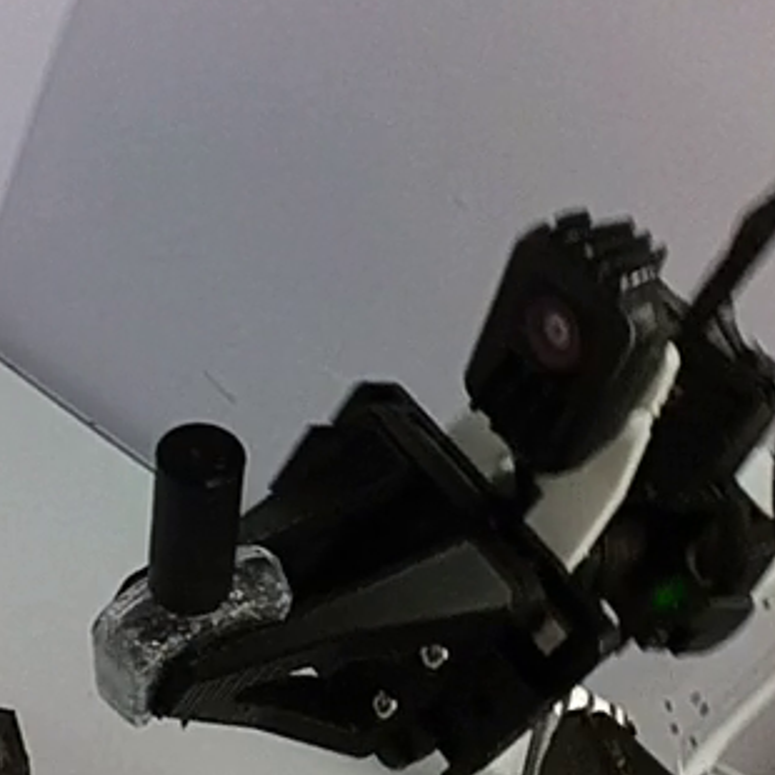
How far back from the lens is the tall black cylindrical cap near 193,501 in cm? 12.4 cm
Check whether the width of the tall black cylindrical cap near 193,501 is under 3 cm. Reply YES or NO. YES
